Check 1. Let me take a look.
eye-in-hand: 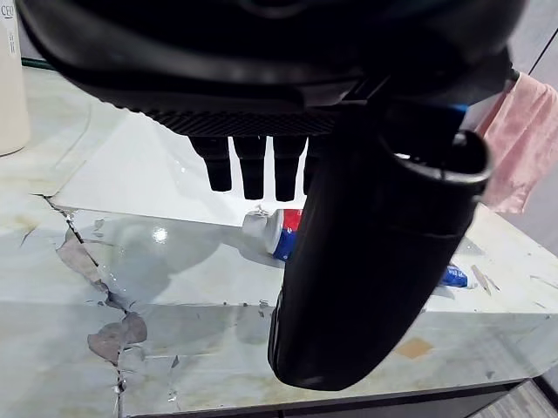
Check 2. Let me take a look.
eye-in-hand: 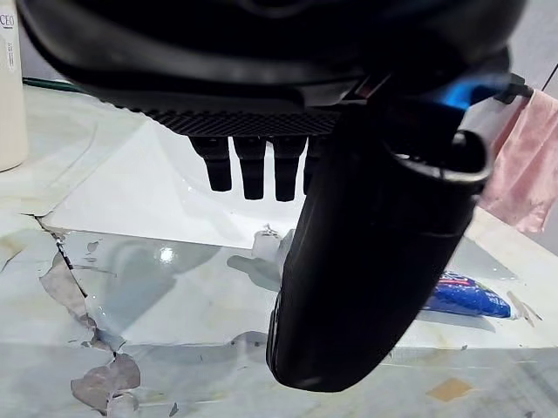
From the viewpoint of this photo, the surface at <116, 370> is 133 millimeters away.
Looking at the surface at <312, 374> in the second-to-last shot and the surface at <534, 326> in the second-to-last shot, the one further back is the surface at <534, 326> in the second-to-last shot.
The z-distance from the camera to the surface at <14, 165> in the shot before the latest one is 220 millimeters.
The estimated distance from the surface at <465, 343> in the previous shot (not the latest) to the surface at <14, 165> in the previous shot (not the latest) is 433 millimeters.
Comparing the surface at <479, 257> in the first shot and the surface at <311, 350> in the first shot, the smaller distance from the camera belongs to the surface at <311, 350> in the first shot.
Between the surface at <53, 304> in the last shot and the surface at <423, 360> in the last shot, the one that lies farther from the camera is the surface at <423, 360> in the last shot.
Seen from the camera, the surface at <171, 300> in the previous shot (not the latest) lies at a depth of 158 millimeters.
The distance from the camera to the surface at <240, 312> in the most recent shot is 156 millimeters.
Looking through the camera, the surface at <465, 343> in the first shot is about 266 millimeters away.
